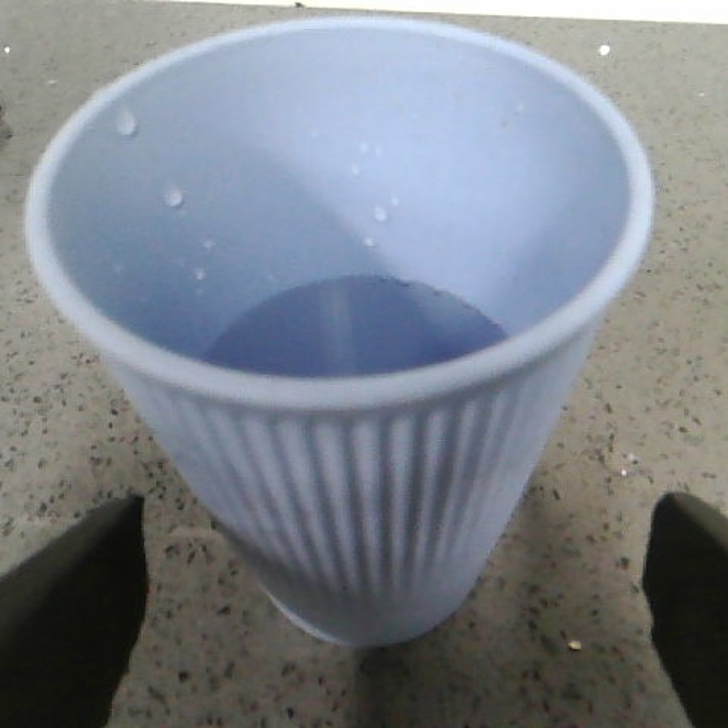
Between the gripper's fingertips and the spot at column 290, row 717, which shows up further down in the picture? The spot at column 290, row 717 is further down in the picture.
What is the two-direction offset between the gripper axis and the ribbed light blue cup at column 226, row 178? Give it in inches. 1.3 in left and 2.1 in up should do it.
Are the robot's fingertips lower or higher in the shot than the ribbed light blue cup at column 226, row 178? In the shot, the robot's fingertips appear lower than the ribbed light blue cup at column 226, row 178.
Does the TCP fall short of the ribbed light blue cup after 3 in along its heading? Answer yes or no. no
